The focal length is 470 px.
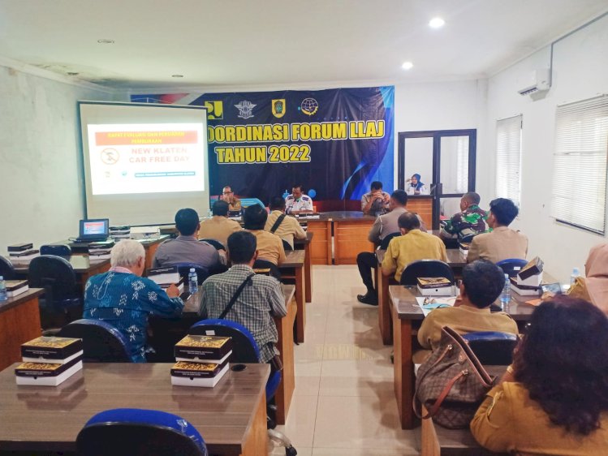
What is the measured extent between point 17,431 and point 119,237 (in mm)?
4779

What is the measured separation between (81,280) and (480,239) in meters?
3.54

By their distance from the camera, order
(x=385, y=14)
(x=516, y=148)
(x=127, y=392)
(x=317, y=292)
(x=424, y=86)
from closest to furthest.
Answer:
(x=127, y=392)
(x=385, y=14)
(x=317, y=292)
(x=516, y=148)
(x=424, y=86)

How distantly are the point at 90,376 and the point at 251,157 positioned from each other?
24.1 feet

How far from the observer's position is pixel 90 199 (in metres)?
7.28

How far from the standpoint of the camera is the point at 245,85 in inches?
340

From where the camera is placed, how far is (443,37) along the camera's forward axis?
216 inches

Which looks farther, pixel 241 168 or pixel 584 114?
pixel 241 168

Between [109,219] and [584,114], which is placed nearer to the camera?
[584,114]

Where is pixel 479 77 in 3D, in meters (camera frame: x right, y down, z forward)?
(3.10, -2.66, 8.34)

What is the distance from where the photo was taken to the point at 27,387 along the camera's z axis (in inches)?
71.0

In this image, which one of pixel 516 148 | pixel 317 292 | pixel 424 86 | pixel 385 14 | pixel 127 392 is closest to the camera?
pixel 127 392

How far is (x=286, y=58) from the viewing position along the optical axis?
639cm

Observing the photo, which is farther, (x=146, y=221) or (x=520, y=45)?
(x=146, y=221)

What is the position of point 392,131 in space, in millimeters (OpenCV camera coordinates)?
(1628, -1769, 8665)

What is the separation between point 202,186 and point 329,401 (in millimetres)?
5506

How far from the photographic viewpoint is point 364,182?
881 centimetres

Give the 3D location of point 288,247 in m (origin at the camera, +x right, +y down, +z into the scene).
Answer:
(-0.16, 0.20, 4.76)

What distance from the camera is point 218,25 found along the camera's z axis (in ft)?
15.5

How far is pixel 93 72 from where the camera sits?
274 inches

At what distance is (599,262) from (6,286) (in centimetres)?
377

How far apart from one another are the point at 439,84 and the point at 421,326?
23.4 feet

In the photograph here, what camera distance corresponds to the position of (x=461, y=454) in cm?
148
